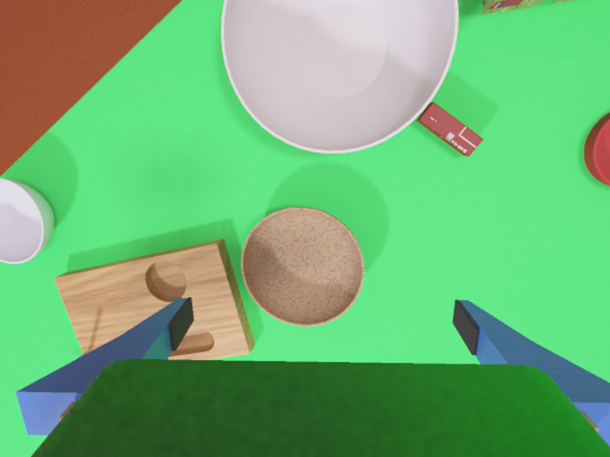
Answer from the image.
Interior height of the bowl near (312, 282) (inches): 1.1 in
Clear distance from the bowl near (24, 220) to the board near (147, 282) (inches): 1.2 in
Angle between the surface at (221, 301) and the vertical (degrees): 90 deg
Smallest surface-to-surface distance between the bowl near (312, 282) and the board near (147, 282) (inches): 0.9 in
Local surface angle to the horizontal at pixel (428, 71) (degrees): 59 deg
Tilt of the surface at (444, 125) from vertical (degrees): 90 deg
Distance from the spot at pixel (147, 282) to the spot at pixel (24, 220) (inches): 6.3 in
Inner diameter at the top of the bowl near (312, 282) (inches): 4.4 in
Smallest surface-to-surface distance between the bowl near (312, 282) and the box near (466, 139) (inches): 4.2 in
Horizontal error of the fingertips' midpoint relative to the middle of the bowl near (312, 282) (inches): 2.8 in
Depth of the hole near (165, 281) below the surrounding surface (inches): 0.5 in
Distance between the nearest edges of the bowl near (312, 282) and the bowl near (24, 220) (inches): 8.1 in
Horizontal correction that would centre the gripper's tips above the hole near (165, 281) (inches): 8.1 in
